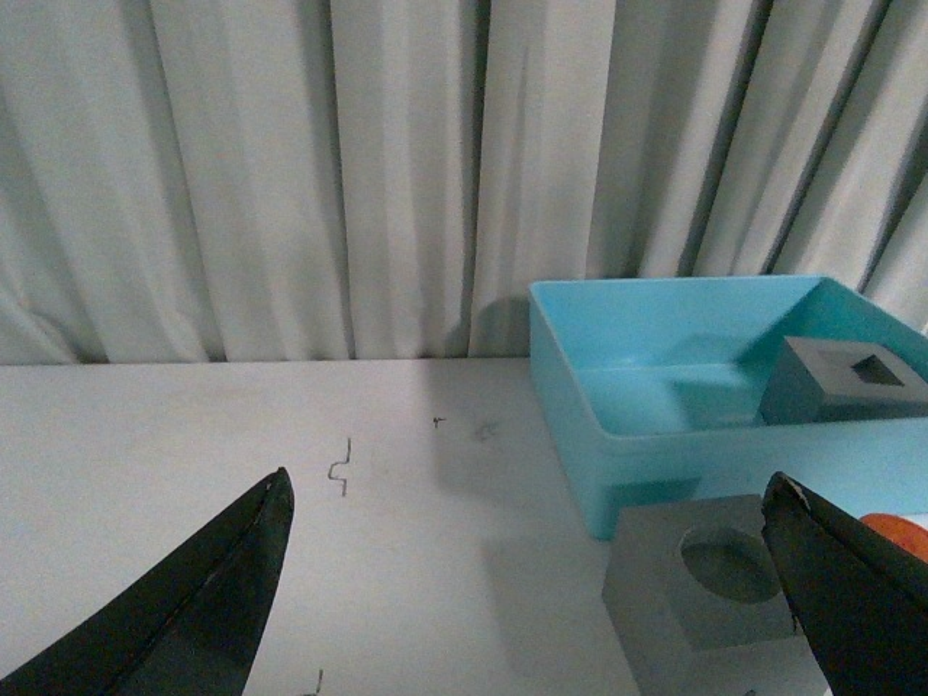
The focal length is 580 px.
Input: Project the fingertip-to-round-recess cube at x=711, y=586 vector onto the approach axis: how long is it? I need it in inches.
Output: 4.9 inches.
Input: How should I move, left or right, to get my gripper in line with the round-recess cube at x=711, y=586?
Output: Right.
